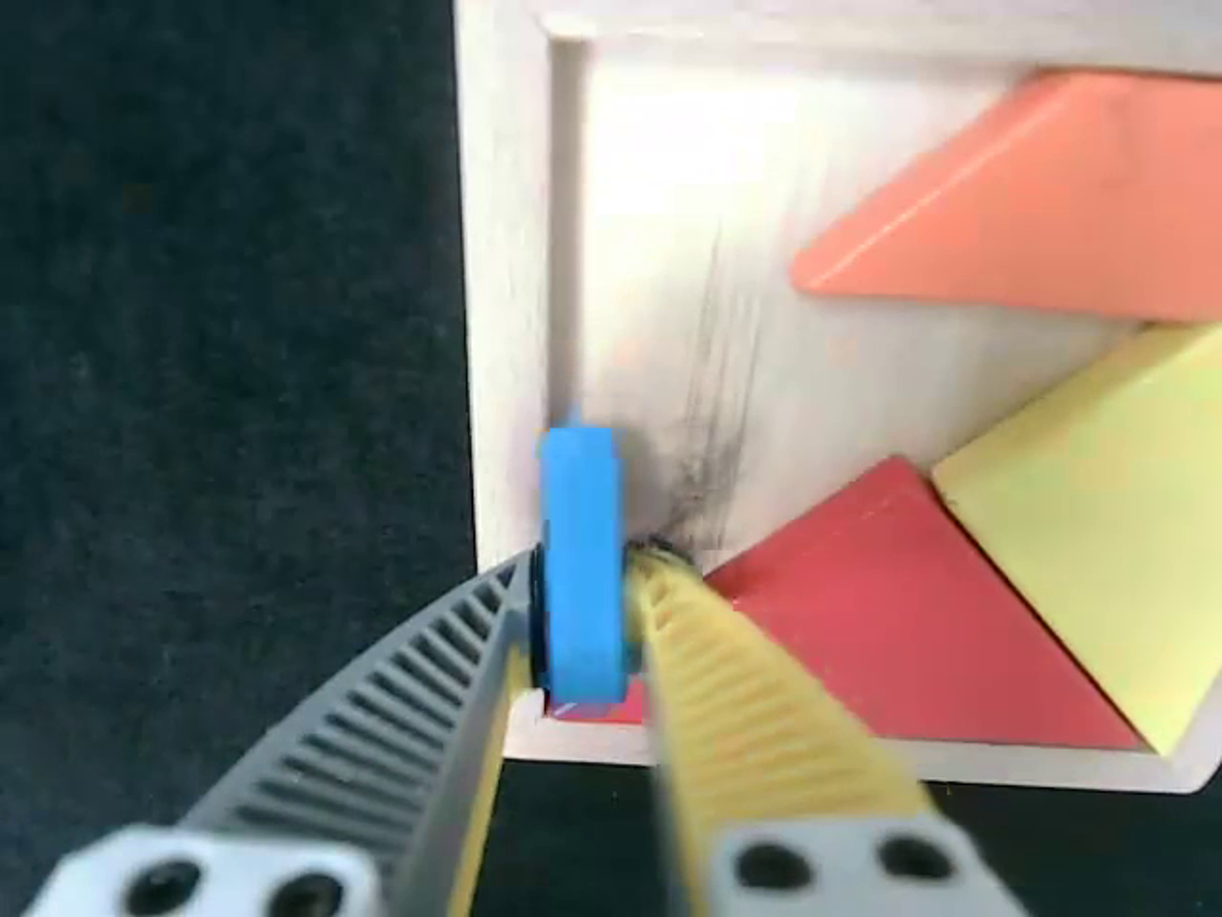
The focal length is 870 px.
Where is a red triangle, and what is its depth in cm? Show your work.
Pixel: (1075, 201)
Edges: (1005, 303), (1019, 87)
Size in pixels = √((1019 − 1005)² + (303 − 87)²) = 216 px
Physical size ≈ 2.3 cm
Depth = focal length × physical size ÷ size in pixels = 870 × 2.3 ÷ 216 = 9.3 cm
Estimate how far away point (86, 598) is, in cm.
14.1
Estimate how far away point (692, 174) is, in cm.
9.9
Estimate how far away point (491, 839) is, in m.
0.165
